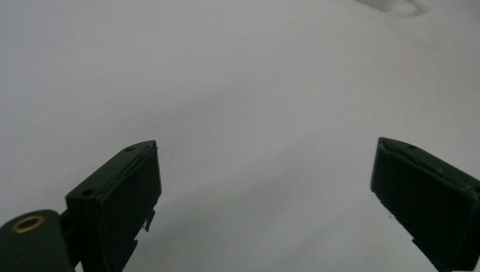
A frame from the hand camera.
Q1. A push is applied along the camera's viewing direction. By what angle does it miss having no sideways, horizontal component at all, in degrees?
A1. 36

